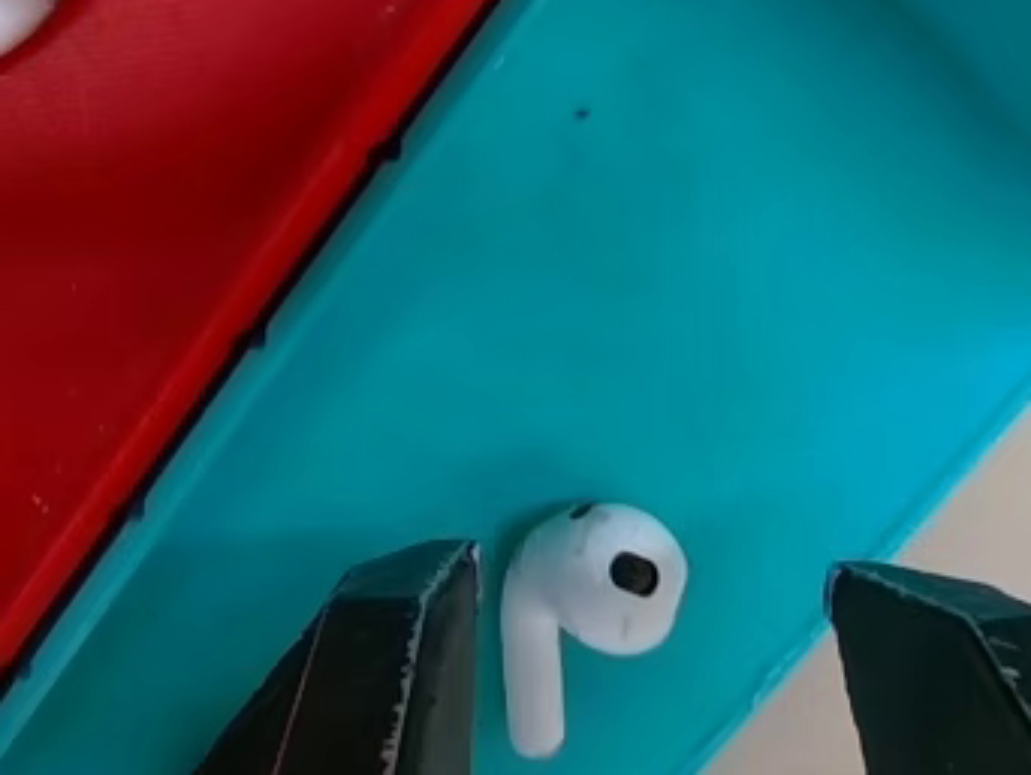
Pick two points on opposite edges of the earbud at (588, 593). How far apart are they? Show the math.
Real size ≈ 2.4 cm
Opposite edges: (504, 681), (660, 521)
Apparent size = √((660 − 504)² + (681 − 521)²) = 223 px
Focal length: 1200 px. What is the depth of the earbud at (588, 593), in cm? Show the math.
Depth = focal length × real size / apparent size = 1200 × 2.4 / 223 = 12.9 cm
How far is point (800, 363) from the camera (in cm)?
12.4
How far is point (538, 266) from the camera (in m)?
0.11
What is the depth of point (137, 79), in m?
0.10
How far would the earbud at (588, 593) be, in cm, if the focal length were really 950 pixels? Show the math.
Depth = focal length × real size / apparent size = 950 × 2.4 / 223 = 10.2 cm
